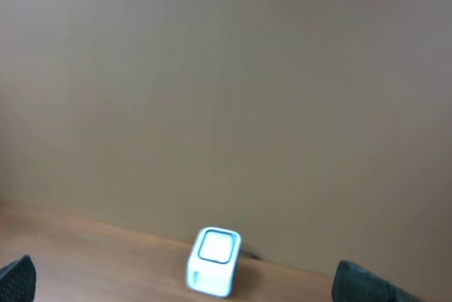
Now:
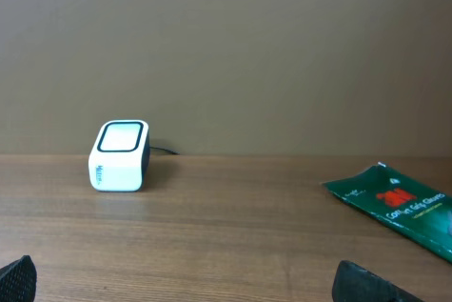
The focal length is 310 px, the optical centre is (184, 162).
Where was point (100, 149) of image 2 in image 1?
[199, 255]
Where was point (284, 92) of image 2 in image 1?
[368, 231]
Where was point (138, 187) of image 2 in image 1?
[225, 295]
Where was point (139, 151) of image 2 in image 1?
[231, 264]
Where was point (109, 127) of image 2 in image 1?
[208, 234]
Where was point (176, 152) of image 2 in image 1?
[258, 257]
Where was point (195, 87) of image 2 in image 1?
[285, 210]
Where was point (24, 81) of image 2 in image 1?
[145, 178]
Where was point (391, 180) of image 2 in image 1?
out of view
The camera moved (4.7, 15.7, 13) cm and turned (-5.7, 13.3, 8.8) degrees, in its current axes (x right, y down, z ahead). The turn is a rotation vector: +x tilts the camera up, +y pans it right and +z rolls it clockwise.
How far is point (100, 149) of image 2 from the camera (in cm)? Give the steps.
In image 1: (199, 255)
Lens distortion: small
Corrected for the turn = (199, 255) rotated by (5.7, -13.3, -8.8) degrees = (139, 225)
Shift in y = 225 - 149 = 76 px
Pixels from centre = 225 - 162 = 63 px
Depth = (focal length * move down - pixels from centre * move ahead) / shift = (310 * 15.7 - 63 * 13) / 76 = (4867 - 819) / 76 = 4048 / 76 = 53.3 cm
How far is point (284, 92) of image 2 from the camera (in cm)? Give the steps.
In image 1: (368, 231)
Lens distortion: small
Corrected for the turn = (368, 231) rotated by (5.7, -13.3, -8.8) degrees = (285, 174)
Shift in y = 174 - 92 = 82 px
Pixels from centre = 174 - 162 = 12 px
Depth = (focal length * move down - pixels from centre * move ahead) / shift = (310 * 15.7 - 12 * 13) / 82 = (4867 - 156) / 82 = 4711 / 82 = 57.5 cm
